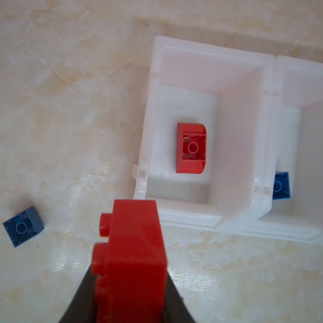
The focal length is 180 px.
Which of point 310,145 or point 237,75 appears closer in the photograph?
point 237,75

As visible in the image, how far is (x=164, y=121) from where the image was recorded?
0.253m

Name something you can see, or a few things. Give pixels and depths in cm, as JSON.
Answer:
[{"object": "red studded brick", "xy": [130, 252], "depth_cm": 6.1}]

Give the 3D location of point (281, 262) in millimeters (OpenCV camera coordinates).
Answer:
(164, 133, 296)

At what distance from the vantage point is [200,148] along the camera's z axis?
0.243 m

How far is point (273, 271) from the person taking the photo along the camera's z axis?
11.53 inches

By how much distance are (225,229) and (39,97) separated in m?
0.282

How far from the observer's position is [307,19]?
12.08 inches

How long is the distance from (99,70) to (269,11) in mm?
258

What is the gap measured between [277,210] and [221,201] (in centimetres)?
10.5

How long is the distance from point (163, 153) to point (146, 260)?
0.198 m

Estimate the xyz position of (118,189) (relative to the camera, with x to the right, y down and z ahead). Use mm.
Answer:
(-59, 35, 240)

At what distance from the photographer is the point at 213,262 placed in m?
0.272

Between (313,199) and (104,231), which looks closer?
(104,231)

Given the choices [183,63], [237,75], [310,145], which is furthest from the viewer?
[310,145]

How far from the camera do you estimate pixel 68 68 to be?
22.3cm

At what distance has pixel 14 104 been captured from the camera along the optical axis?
0.206 meters

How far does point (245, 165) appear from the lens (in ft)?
0.675
